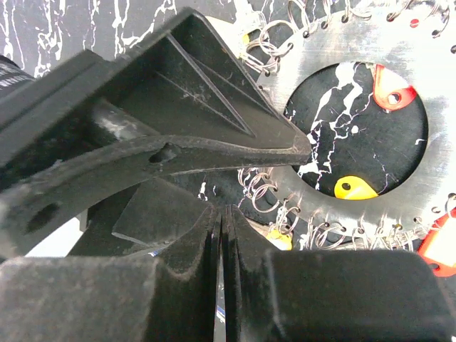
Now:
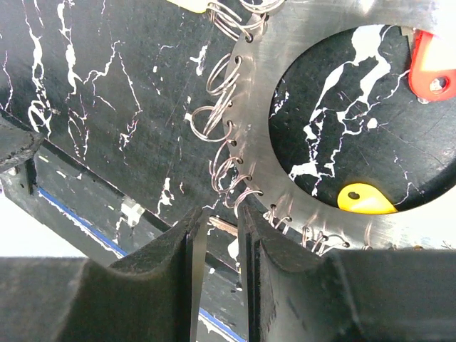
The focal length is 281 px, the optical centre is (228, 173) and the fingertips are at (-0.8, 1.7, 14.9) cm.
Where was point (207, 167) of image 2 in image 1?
[235, 171]
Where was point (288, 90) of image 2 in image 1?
[294, 109]
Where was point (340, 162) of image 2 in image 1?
[335, 161]
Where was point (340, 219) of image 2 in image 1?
[337, 207]
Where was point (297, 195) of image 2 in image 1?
[304, 189]
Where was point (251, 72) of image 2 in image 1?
[269, 96]
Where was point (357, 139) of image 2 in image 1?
[345, 141]
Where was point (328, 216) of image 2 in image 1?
[328, 205]
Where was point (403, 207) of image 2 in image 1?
[384, 194]
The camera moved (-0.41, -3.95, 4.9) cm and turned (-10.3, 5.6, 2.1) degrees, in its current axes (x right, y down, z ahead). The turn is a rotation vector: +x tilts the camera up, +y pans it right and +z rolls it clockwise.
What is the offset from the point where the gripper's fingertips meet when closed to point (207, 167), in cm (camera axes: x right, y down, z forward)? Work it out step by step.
Same point in image 1: (235, 171)
Lens distortion: small
Corrected for the turn = (235, 171) rotated by (10.3, -5.6, -2.1) degrees = (206, 120)
Parallax in y = 120 − 167 = -47 px
Pixels from centre = 120 − 173 = -53 px
Depth = (focal length × move down − pixels from centre × move ahead) ÷ parallax = (281 × (-3.95) − (-53) × 4.9) ÷ (-47) = (-1109.95 − (-259.7)) ÷ (-47) = -850.25 ÷ (-47) = 18.1 cm
Right of the camera = (x − centre x) × depth ÷ focal length = (207 − 228) × 18.1 ÷ 281 = -1.4 cm
Down from the camera = (y − centre y) × depth ÷ focal length = (167 − 173) × 18.1 ÷ 281 = -0.4 cm
Offset = (right, down, depth) − fingertips = (-1.4, -0.4, 18.1) − (-0.8, 1.7, 14.9) = (-0.6, -2.1, 3.2) cm
Between the fingers? no
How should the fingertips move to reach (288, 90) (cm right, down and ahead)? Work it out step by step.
Same point in image 1: (294, 109)
Lens distortion: small
Corrected for the turn = (294, 109) rotated by (10.3, -5.6, -2.1) degrees = (265, 53)
Parallax in y = 53 − 90 = -37 px
Pixels from centre = 53 − 173 = -120 px
Depth = (focal length × move down − pixels from centre × move ahead) ÷ parallax = (281 × (-3.95) − (-120) × 4.9) ÷ (-37) = (-1109.95 − (-588)) ÷ (-37) = -521.95 ÷ (-37) = 14.1 cm
Right of the camera = (x − centre x) × depth ÷ focal length = (288 − 228) × 14.1 ÷ 281 = 3.0 cm
Down from the camera = (y − centre y) × depth ÷ focal length = (90 − 173) × 14.1 ÷ 281 = -4.2 cm
Offset = (right, down, depth) − fingertips = (3.0, -4.2, 14.1) − (-0.8, 1.7, 14.9) = (3.8, -5.9, -0.8) cm
Between the fingers? no
